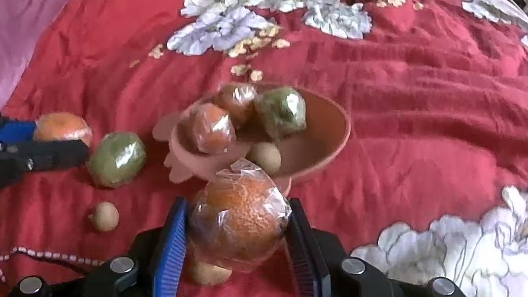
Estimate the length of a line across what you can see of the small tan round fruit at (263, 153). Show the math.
Real span ≈ 2.4 cm
Endpoints: (253, 146), (280, 165)
Span in pixels = √((280 - 253)² + (165 - 146)²) = 33 px
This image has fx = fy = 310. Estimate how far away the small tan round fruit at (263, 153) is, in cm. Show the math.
Distance from the camera = focal length · real span / span in pixels = 310 · 2.4 / 33 = 22.5 cm
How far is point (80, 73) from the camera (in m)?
0.43
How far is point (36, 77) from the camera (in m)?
0.42
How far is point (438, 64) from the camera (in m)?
0.29
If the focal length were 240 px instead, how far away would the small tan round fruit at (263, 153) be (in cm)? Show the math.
Distance from the camera = focal length · real span / span in pixels = 240 · 2.4 / 33 = 17.5 cm
